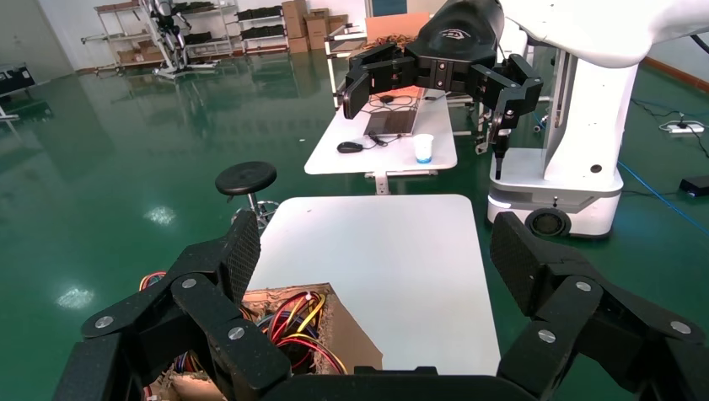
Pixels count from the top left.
depth to the point at 125,190:
288 centimetres.
deeper of the point at 541,253 and the point at 41,241:
The point at 41,241.
the point at 125,190 distance from the point at 400,360:
293 centimetres.
point-to-point distance the point at 541,253–the point at 472,383:
7 centimetres.
measured distance the point at 625,379 to the point at 566,276:
3 centimetres.
the point at 400,360 z distance from camera:
68 centimetres.
the point at 566,276 z-depth:
11 centimetres.
more distant of the point at 472,383 / the point at 625,379:
The point at 625,379.
